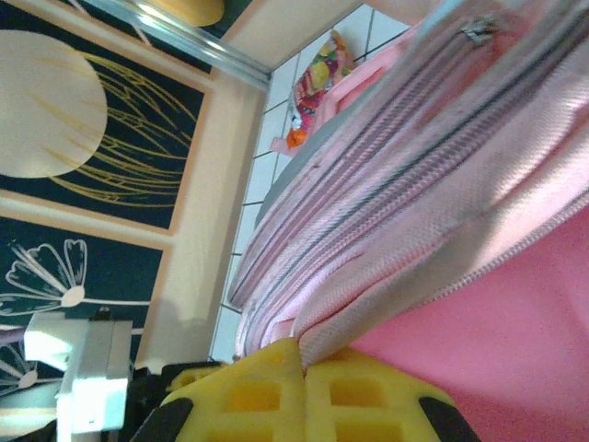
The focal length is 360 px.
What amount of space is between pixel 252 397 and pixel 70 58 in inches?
30.76

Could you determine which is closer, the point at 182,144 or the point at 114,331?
the point at 114,331

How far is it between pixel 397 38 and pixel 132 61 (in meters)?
0.52

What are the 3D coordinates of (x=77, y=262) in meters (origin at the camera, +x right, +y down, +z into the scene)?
(-0.391, 0.069, 0.652)

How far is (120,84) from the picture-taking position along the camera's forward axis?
69.8 centimetres

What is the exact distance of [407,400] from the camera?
0.06 m

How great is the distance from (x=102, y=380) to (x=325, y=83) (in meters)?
0.47

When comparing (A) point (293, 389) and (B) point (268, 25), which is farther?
(B) point (268, 25)

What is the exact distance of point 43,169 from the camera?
24.77 inches

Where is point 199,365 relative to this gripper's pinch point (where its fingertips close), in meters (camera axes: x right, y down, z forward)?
(-0.069, 0.064, 0.160)

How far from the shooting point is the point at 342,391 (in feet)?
0.23

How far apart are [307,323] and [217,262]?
0.72 metres

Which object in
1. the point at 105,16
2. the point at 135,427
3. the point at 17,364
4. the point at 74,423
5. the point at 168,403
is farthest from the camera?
the point at 105,16

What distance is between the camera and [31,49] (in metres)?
0.62

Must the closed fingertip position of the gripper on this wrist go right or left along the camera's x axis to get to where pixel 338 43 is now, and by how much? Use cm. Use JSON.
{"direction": "right", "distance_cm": 6.3}

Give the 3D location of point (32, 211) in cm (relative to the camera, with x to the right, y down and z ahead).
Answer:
(-45.0, -2.3, 61.9)

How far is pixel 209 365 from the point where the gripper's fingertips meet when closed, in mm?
187

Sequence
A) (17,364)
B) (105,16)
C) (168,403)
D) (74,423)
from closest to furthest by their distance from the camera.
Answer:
(168,403) → (74,423) → (17,364) → (105,16)

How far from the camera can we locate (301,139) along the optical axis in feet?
1.85

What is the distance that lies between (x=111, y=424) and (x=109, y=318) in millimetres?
54

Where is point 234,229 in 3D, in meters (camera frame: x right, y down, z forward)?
(-0.122, 0.010, 0.743)

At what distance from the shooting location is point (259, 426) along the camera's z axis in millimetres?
58

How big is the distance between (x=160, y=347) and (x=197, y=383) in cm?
73.4

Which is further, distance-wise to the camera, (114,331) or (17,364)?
(17,364)

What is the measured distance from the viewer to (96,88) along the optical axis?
675 millimetres

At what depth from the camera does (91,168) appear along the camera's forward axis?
669 millimetres

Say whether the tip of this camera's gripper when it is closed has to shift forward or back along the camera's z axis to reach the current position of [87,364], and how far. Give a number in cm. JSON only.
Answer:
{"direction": "forward", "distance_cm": 7.9}
